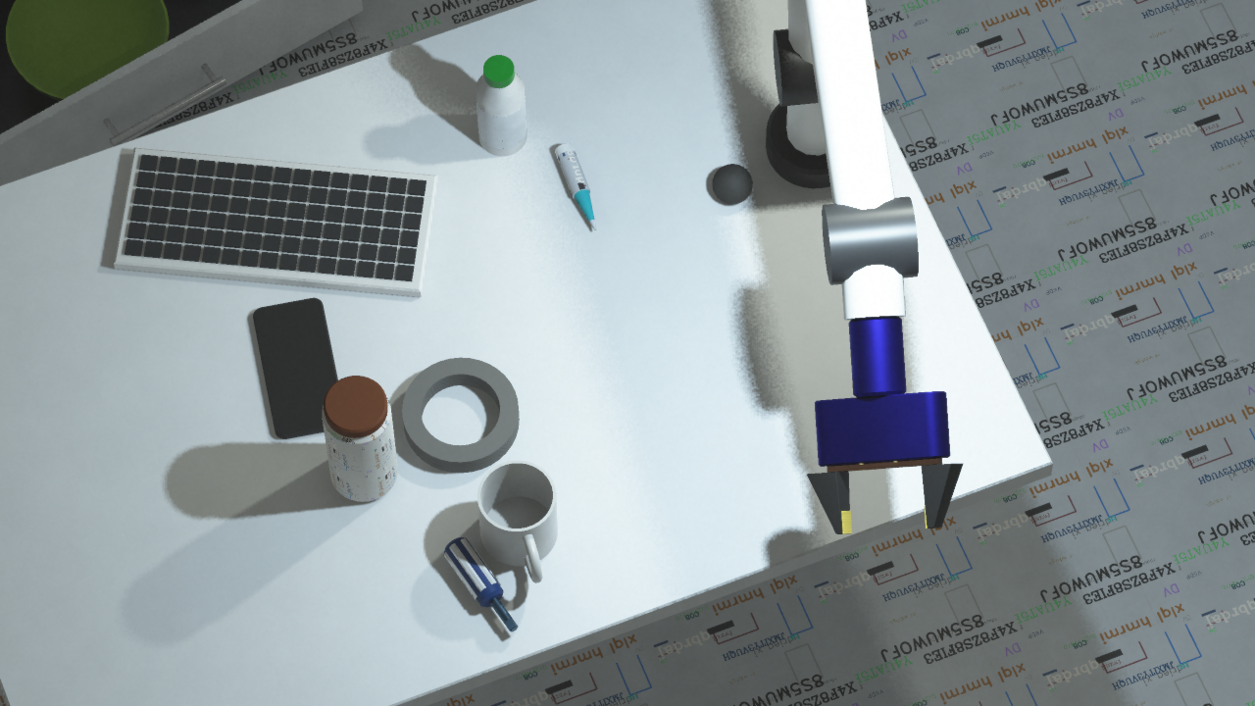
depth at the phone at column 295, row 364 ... 4.82 m
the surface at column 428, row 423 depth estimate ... 4.80 m
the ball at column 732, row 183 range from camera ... 4.87 m
